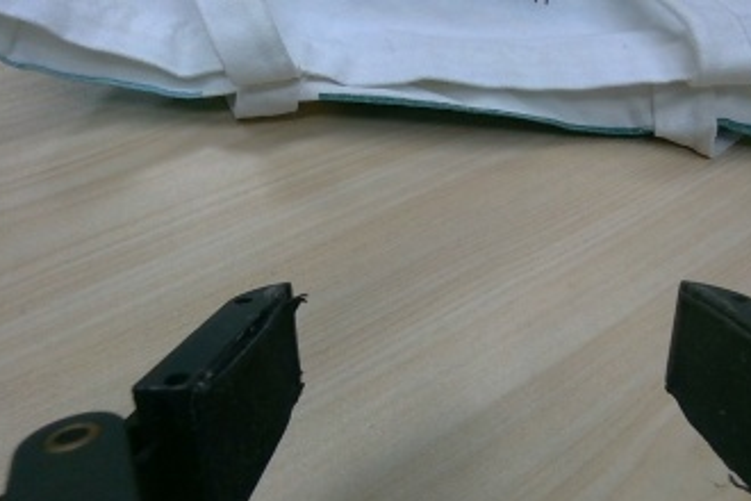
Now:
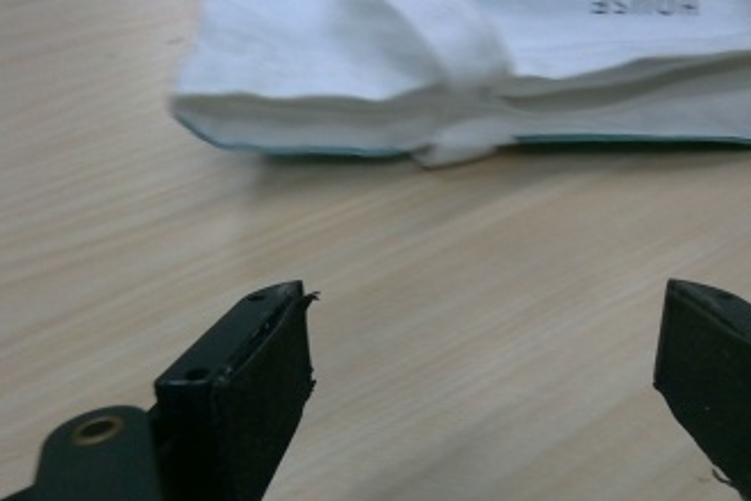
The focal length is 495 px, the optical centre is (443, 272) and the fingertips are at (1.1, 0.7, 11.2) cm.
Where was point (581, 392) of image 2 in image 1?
[485, 375]
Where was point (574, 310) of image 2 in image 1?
[481, 291]
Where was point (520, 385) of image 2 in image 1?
[422, 369]
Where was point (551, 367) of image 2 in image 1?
[456, 350]
